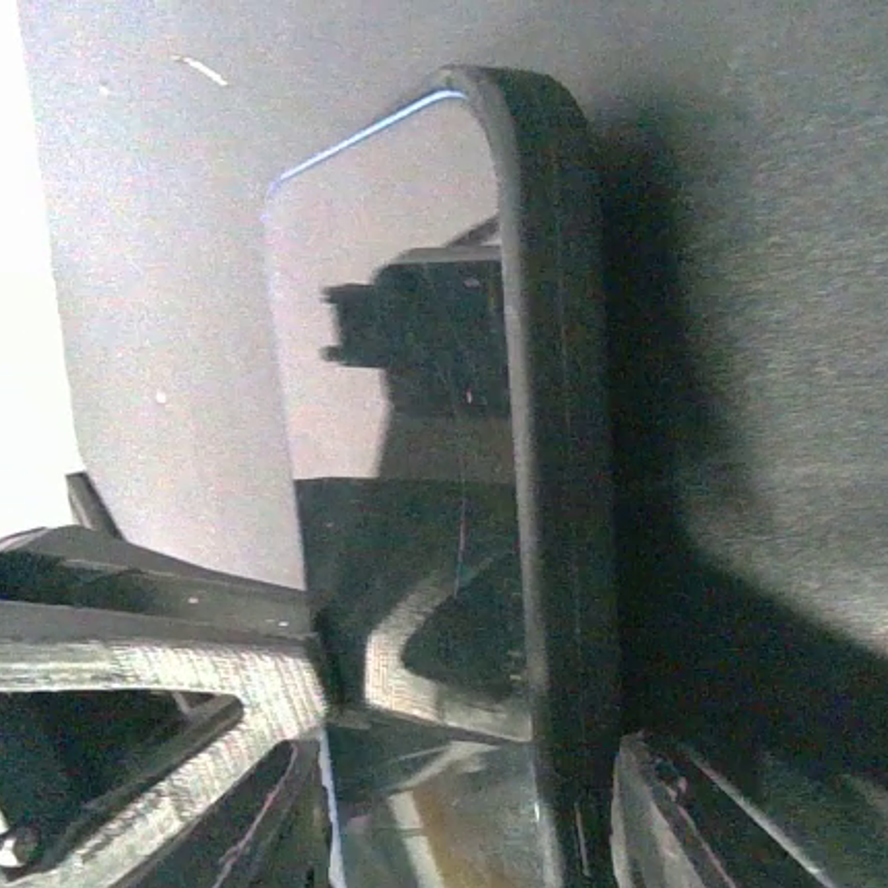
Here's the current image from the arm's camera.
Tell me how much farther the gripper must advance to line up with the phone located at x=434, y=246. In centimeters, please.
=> 2.5cm
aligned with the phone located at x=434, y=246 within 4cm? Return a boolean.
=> false
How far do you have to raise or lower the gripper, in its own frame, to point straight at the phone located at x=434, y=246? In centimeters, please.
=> 5.7cm up
